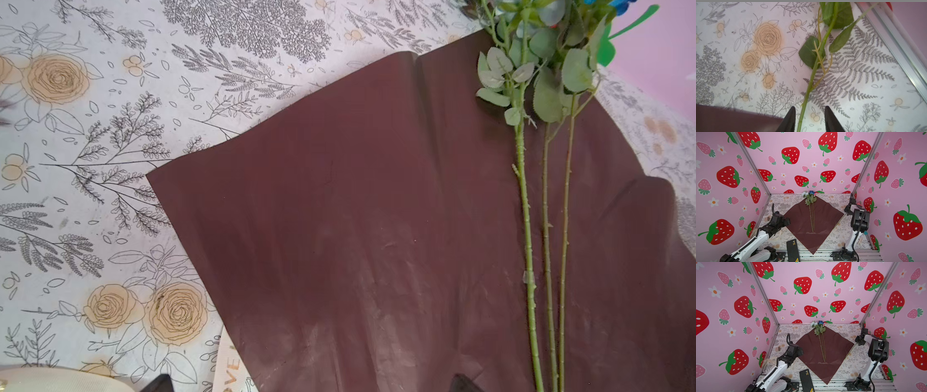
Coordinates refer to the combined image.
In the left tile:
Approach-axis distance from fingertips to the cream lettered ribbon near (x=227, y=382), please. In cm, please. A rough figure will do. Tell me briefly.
The cream lettered ribbon near (x=227, y=382) is 6 centimetres ahead.
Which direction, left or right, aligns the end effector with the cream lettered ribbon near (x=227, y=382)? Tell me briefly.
Hmm, left.
